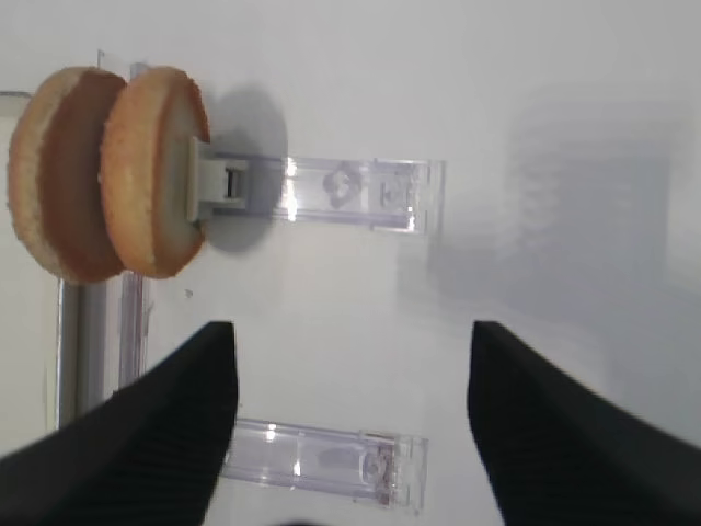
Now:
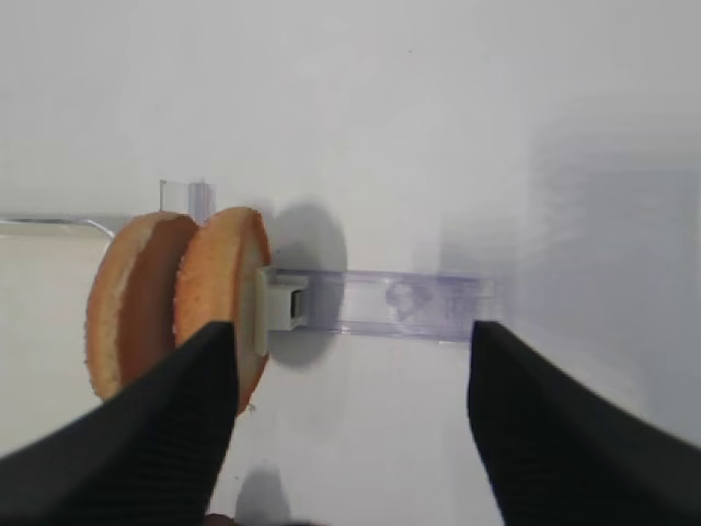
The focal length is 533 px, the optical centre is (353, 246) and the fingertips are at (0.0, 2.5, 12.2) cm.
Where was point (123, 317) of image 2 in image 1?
[46, 155]
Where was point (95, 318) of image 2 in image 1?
[16, 154]
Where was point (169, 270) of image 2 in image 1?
[97, 122]
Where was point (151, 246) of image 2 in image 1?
[78, 93]
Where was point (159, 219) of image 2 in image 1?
[88, 70]
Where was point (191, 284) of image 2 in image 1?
[115, 128]
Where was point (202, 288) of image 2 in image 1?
[126, 131]
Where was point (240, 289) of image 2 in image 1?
[167, 141]
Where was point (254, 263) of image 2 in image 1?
[188, 130]
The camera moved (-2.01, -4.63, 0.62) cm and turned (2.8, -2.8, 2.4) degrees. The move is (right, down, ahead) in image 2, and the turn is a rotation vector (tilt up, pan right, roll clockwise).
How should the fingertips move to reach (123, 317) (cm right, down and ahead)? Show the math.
Match in image 1: (46, 155)
Lens distortion: small
Corrected for the turn = (46, 155) rotated by (-2.8, 2.8, -2.4) degrees = (79, 196)
Disparity in y = 196 - 317 = -121 px
Pixels from centre = 196 - 246 = -50 px
Depth = (focal length * move down - pixels from centre * move ahead) / disparity = (533 * (-4.63) - (-50) * 0.62) / (-121) = (-2467.79 - (-31)) / (-121) = -2436.79 / (-121) = 20.1 cm
Right of the camera = (x - centre x) * depth / focal length = (123 - 353) * 20.1 / 533 = -8.7 cm
Down from the camera = (y - centre y) * depth / focal length = (317 - 246) * 20.1 / 533 = 2.7 cm
From the fingertips = (right, down, depth) - fingertips = (-8.7, 2.7, 20.1) - (0.0, 2.5, 12.2) = (-8.7, 0.2, 7.9) cm
Between the fingers? no
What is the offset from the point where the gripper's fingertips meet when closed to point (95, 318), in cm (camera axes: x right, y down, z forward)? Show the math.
Match in image 1: (16, 154)
Lens distortion: small
Corrected for the turn = (16, 154) rotated by (-2.8, 2.8, -2.4) degrees = (51, 196)
Disparity in y = 196 - 318 = -122 px
Pixels from centre = 196 - 246 = -50 px
Depth = (focal length * move down - pixels from centre * move ahead) / disparity = (533 * (-4.63) - (-50) * 0.62) / (-122) = (-2467.79 - (-31)) / (-122) = -2436.79 / (-122) = 20.0 cm
Right of the camera = (x - centre x) * depth / focal length = (95 - 353) * 20.0 / 533 = -9.7 cm
Down from the camera = (y - centre y) * depth / focal length = (318 - 246) * 20.0 / 533 = 2.7 cm
From the fingertips = (right, down, depth) - fingertips = (-9.7, 2.7, 20.0) - (0.0, 2.5, 12.2) = (-9.7, 0.2, 7.8) cm
Between the fingers? no
